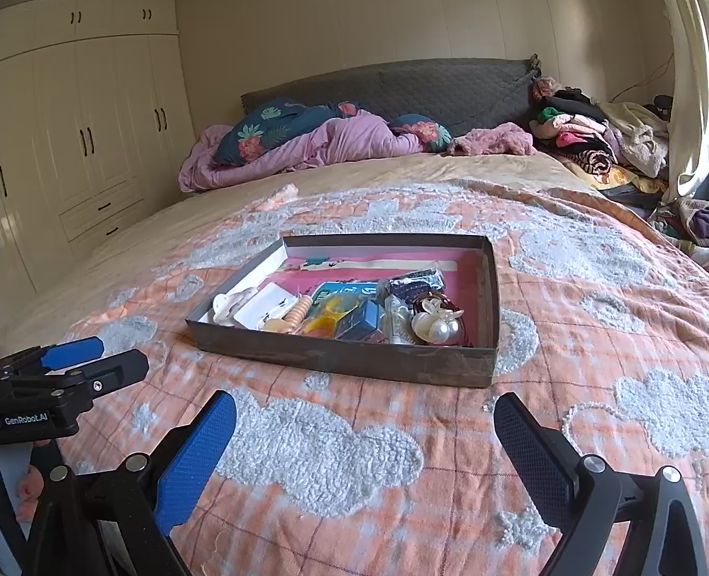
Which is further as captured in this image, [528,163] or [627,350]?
[528,163]

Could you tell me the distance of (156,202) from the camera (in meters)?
2.231

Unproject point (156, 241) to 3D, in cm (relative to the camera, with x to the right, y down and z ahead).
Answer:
(-60.0, -15.0, 83.6)

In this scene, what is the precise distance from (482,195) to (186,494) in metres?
0.776

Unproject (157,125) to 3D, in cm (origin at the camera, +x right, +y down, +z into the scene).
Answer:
(-167.6, -140.2, 209.3)

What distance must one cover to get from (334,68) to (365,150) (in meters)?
1.098

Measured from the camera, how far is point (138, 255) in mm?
752

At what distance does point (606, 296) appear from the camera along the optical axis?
27.5 cm

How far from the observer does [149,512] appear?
0.152 feet

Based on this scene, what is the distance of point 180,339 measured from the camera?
33.7 centimetres

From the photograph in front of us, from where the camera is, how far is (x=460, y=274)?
0.376 m

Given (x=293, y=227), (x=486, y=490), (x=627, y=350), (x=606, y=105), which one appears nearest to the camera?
(x=486, y=490)

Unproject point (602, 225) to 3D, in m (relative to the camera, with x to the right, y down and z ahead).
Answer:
(0.460, -0.126, 0.461)

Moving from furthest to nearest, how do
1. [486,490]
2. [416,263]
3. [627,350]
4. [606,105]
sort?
[606,105], [416,263], [627,350], [486,490]

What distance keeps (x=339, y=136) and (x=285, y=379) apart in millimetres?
1442

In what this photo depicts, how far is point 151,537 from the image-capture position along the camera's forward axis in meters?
0.040

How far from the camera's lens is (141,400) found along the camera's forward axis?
258 mm

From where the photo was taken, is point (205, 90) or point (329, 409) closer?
point (329, 409)

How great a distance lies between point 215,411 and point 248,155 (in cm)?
163.0

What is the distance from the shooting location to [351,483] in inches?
7.10

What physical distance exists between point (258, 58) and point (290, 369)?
272.6 cm

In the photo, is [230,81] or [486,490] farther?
[230,81]

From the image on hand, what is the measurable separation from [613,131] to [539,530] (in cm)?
179.7
